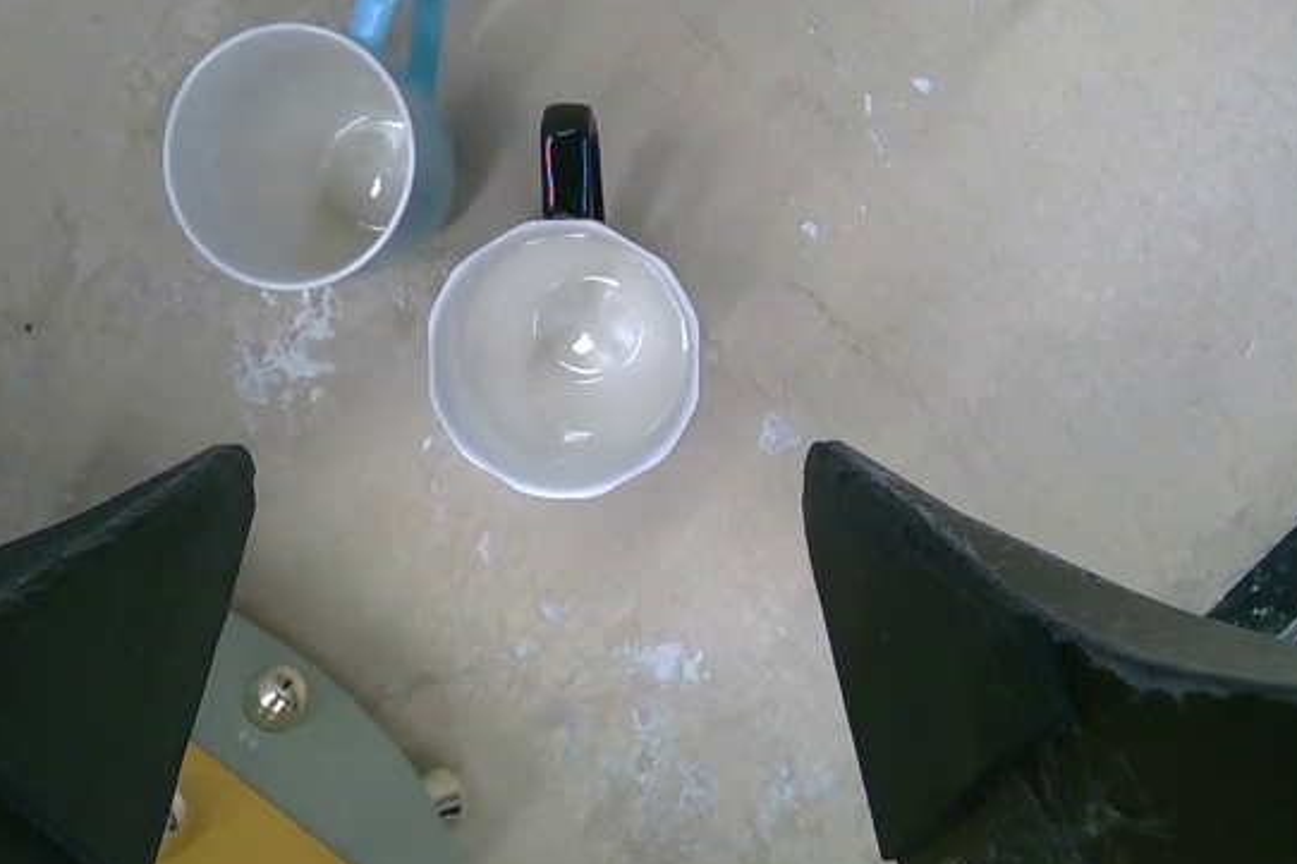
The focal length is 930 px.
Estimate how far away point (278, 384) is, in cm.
40.6
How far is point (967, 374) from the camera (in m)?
0.378
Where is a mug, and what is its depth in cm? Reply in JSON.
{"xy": [561, 336], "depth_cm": 39.2}
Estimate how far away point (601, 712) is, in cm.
40.5
